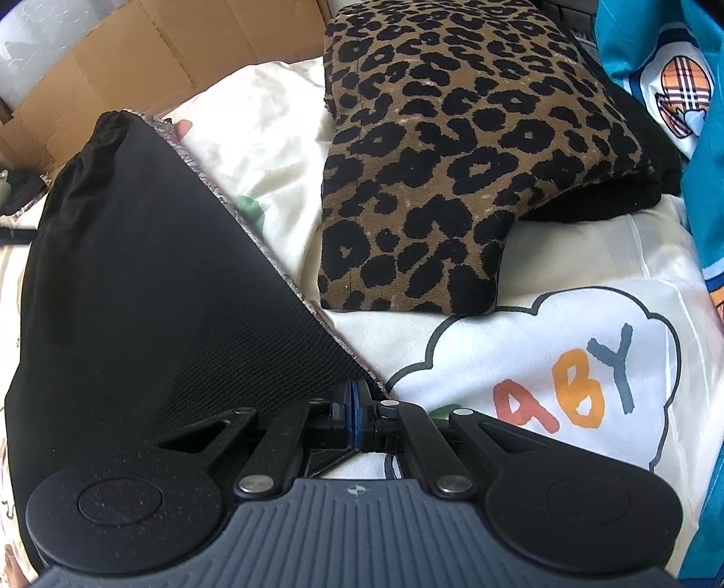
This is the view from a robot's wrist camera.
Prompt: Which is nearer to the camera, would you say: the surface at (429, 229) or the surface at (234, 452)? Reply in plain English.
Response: The surface at (234, 452) sits closer.

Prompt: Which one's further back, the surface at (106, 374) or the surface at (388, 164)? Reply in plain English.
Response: Farther: the surface at (106, 374)

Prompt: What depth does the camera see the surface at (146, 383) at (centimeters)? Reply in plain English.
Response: I'd estimate 18.0cm.

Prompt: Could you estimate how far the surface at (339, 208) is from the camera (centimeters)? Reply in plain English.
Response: Its depth is about 17.1cm.

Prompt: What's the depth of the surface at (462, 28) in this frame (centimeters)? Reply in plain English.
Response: About 16.5cm from the camera.

